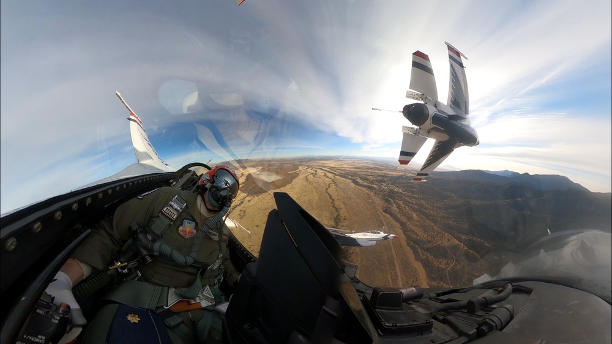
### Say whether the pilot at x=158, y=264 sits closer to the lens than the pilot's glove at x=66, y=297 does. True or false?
false

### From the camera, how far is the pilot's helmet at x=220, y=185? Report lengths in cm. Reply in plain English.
The z-distance from the camera to the pilot's helmet at x=220, y=185 is 122.0cm.

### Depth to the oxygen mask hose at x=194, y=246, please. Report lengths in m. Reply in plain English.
From the lens, the oxygen mask hose at x=194, y=246 is about 1.195m away.

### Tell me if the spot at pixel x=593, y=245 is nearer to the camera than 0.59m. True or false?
false

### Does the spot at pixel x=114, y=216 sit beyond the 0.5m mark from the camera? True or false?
true

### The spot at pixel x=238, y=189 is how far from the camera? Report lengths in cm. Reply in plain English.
The z-distance from the camera to the spot at pixel x=238, y=189 is 125.7cm.

